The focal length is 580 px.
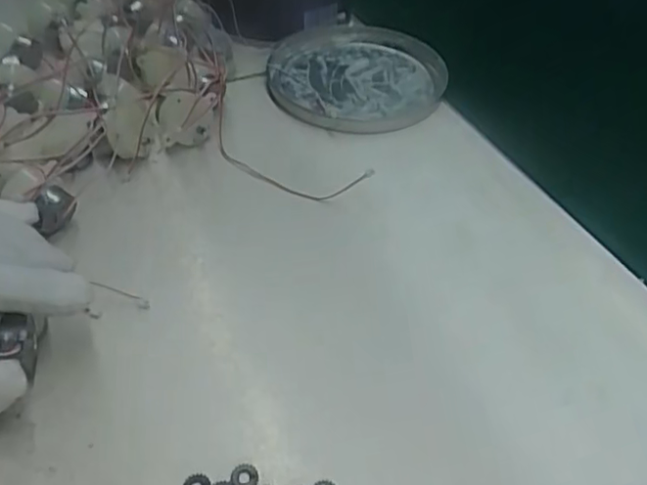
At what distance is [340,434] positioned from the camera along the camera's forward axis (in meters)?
0.24

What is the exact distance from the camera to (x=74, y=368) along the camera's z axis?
0.853 feet

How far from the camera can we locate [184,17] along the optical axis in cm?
44.4

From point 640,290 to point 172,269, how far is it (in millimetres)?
246

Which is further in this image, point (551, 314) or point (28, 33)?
point (28, 33)

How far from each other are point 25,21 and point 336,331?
336mm

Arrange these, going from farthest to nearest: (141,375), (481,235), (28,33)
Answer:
1. (28,33)
2. (481,235)
3. (141,375)

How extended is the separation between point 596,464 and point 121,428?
0.20 metres

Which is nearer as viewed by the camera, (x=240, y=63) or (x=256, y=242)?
(x=256, y=242)

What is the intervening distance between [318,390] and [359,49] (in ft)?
1.02

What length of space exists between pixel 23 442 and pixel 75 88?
0.728 feet

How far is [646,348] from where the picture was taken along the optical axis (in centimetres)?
28.0

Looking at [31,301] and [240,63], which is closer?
[31,301]

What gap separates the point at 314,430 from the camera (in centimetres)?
24.5

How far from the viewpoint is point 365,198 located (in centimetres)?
33.4

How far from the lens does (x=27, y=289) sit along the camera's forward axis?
0.781ft

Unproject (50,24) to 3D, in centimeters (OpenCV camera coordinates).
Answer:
(-19.5, -15.5, 41.7)

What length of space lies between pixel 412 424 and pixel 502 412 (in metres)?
0.04

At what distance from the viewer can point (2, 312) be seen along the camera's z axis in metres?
0.24

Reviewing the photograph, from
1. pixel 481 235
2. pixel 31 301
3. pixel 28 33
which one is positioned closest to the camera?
pixel 31 301

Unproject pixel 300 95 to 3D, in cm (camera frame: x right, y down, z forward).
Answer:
(-1.7, -10.9, 43.2)

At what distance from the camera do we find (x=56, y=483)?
0.739ft

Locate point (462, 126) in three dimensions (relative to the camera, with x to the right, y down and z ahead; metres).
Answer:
(0.093, -0.078, 0.391)
